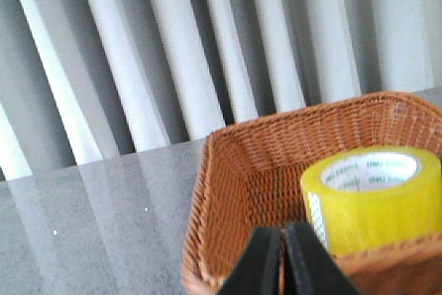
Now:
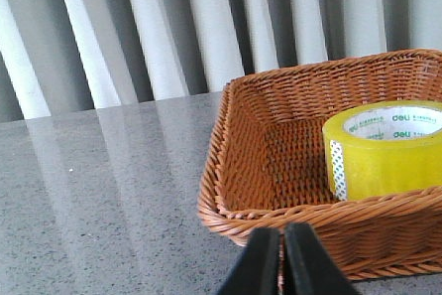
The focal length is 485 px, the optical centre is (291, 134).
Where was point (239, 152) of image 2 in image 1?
[221, 208]
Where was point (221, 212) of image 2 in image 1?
[204, 279]
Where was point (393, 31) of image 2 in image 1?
[365, 69]
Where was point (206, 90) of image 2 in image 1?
[187, 139]
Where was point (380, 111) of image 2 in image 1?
[354, 159]
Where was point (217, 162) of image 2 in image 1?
[199, 223]
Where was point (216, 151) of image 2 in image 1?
[198, 212]
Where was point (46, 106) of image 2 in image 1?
[27, 165]
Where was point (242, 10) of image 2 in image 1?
[218, 59]
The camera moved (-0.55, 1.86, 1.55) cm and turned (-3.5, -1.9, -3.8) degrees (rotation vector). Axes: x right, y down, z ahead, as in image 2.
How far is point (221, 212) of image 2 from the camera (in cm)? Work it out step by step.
In image 1: (204, 279)
Lens distortion: small
Without the rotation = (204, 279) rotated by (3.5, 1.9, 3.8) degrees = (214, 241)
Disparity in y = 241 − 212 = 29 px
Pixels from centre = 241 − 134 = 107 px
Depth = (focal length × move down − pixels from centre × move ahead) / disparity = (485 × 1.86 − 107 × 1.55) / 29 = (902.1 − 165.85) / 29 = 736.25 / 29 = 25.4 cm
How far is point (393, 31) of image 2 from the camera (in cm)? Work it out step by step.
In image 1: (365, 69)
Lens distortion: small
Without the rotation = (365, 69) rotated by (3.5, 1.9, 3.8) degrees = (388, 44)
Disparity in y = 44 − 31 = 13 px
Pixels from centre = 44 − 134 = -90 px
Depth = (focal length × move down − pixels from centre × move ahead) / disparity = (485 × 1.86 − (-90) × 1.55) / 13 = (902.1 − (-139.5)) / 13 = 1041.6 / 13 = 80.1 cm
